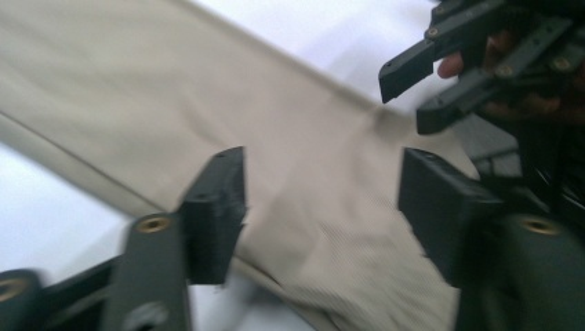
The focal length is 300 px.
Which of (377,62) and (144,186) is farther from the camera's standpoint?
(377,62)

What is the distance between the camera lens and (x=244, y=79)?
21.9 centimetres

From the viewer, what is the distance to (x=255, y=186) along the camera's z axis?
6.58 inches

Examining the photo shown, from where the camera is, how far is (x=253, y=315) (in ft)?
0.418

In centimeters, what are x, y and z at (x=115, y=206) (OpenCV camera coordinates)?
(-8.3, 1.9, 14.0)

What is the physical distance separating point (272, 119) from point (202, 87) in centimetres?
5.2

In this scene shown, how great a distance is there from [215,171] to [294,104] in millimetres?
141

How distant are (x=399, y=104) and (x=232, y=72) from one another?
14.1cm

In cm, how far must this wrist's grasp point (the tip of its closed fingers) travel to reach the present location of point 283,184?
6.3

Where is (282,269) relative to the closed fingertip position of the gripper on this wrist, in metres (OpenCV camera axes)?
(-0.015, 0.047, 0.030)

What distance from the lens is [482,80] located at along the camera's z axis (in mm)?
157

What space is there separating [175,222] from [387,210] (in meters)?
0.141

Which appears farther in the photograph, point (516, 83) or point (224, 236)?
point (516, 83)

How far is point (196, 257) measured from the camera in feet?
0.238

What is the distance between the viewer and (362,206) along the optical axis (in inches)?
6.99

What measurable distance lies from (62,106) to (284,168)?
0.128 m

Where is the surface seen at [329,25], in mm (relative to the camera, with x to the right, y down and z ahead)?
(38, -146, 310)

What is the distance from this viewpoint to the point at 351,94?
0.244 metres

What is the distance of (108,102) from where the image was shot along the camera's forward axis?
175 mm

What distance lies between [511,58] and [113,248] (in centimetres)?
21.8

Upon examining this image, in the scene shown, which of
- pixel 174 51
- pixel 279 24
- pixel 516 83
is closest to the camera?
pixel 516 83

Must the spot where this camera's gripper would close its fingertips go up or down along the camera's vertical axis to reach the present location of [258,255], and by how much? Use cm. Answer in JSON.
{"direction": "down", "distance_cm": 4.1}

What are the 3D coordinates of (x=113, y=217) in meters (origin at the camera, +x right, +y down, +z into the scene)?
(-0.082, 0.024, 0.136)

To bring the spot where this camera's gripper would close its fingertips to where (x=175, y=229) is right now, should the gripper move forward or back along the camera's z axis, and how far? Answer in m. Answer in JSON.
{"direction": "back", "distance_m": 0.047}

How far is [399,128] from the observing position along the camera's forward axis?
234mm

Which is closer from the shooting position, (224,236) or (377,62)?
(224,236)

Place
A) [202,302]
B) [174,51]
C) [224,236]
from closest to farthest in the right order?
[224,236] < [202,302] < [174,51]
